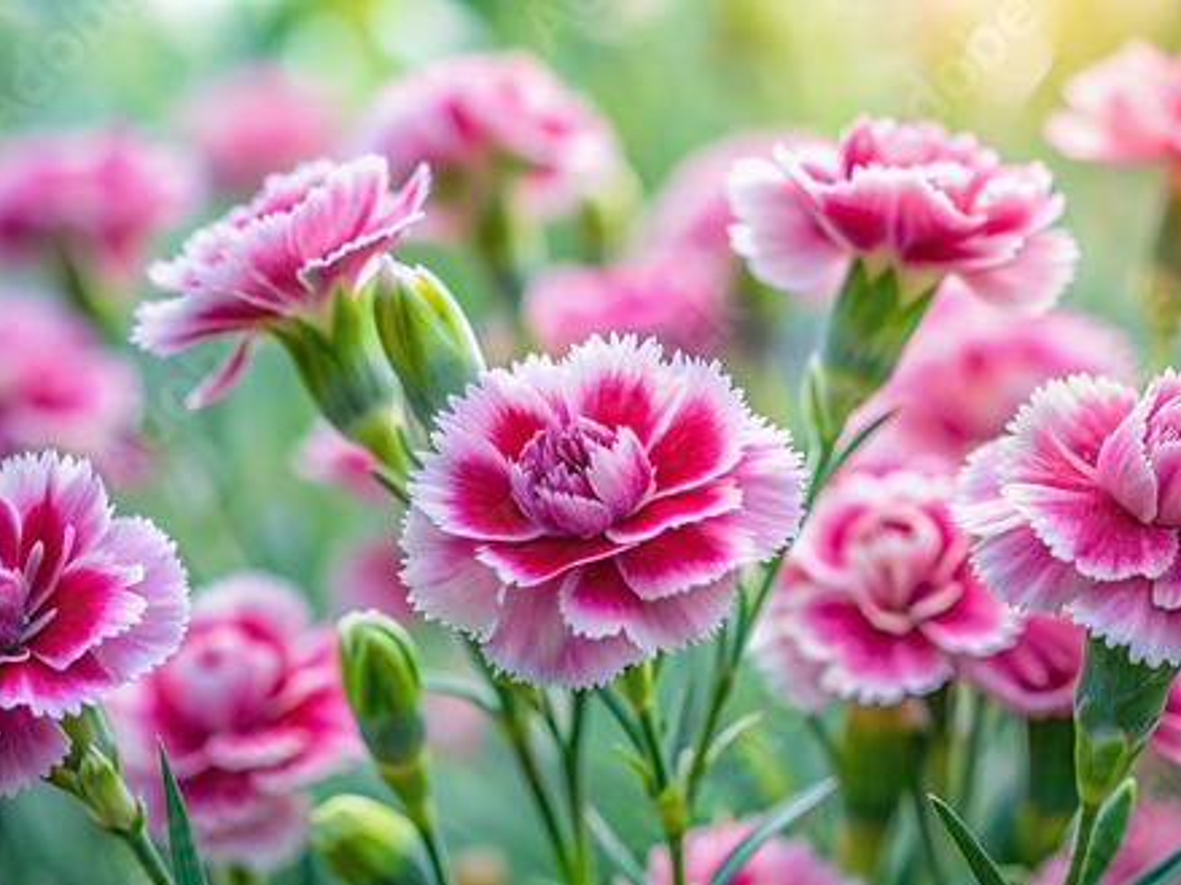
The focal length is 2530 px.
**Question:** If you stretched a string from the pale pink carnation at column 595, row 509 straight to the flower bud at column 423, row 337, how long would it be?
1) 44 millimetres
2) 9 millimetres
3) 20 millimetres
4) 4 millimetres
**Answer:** 1

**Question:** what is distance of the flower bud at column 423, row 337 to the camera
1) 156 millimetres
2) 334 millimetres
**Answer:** 2

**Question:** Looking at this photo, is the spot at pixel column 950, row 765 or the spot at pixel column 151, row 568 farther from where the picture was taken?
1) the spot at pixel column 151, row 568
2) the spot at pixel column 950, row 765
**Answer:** 2

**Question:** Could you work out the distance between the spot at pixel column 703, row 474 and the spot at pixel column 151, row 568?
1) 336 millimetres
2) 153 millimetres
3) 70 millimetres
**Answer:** 3

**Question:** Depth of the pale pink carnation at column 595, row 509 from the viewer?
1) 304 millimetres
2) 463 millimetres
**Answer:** 1

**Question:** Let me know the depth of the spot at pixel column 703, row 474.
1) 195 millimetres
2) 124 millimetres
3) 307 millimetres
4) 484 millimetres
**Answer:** 3

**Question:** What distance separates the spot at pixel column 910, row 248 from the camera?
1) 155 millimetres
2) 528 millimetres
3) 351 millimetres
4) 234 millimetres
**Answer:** 3

